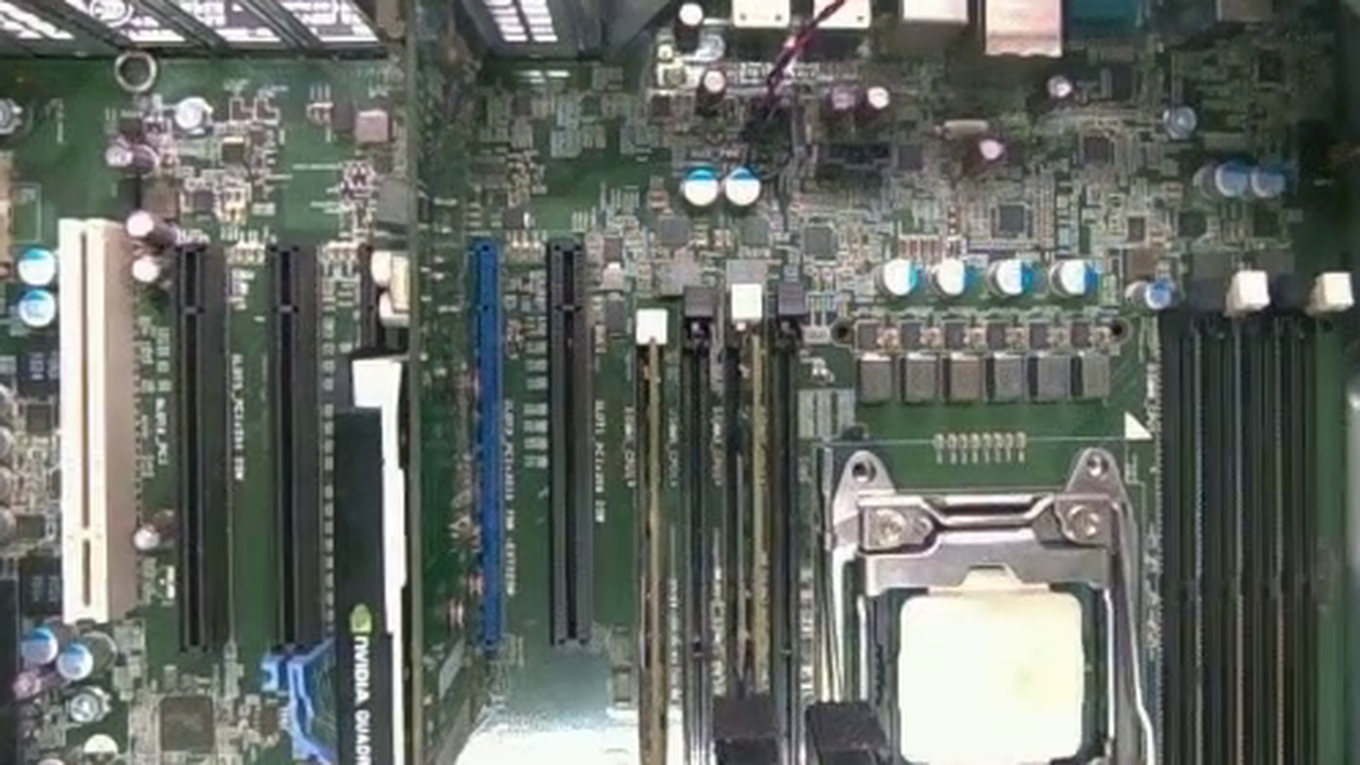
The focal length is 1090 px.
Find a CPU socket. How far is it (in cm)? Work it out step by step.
Location: (998, 670)
Edges: (823, 639), (1135, 643)
Apparent span = sqrt((1135 - 823)^2 + (643 - 639)^2) = 312 px
True span: about 7.5 cm
Depth = focal length * true span / apparent span = 1090 * 7.5 / 312 = 26.2 cm
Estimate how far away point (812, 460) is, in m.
0.253
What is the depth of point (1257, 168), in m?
0.255
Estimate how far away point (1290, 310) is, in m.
0.249
